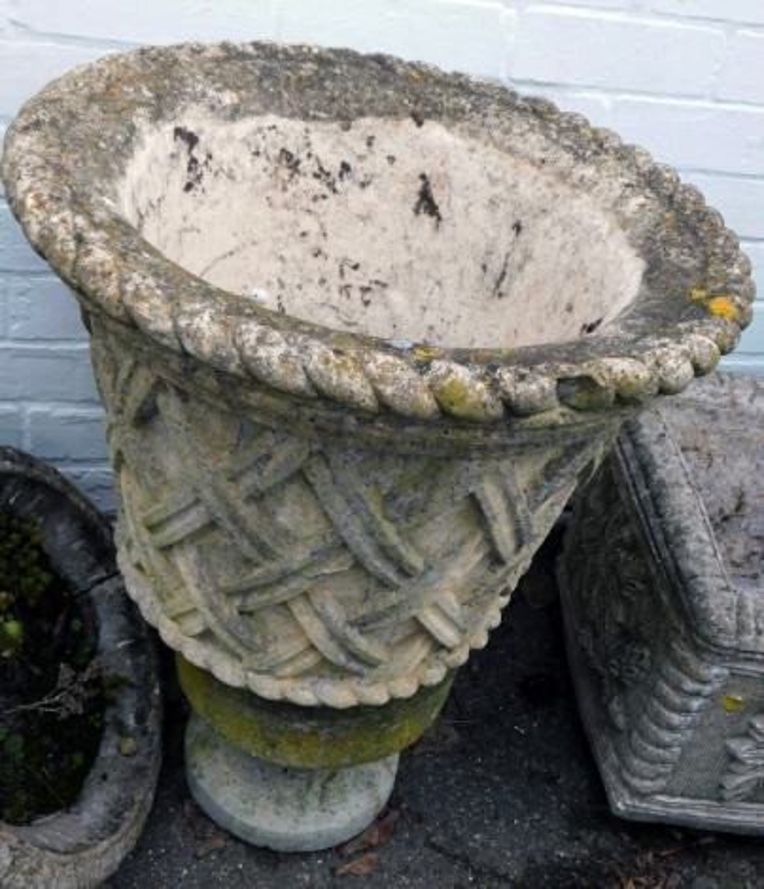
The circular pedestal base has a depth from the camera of 1.70 metres.
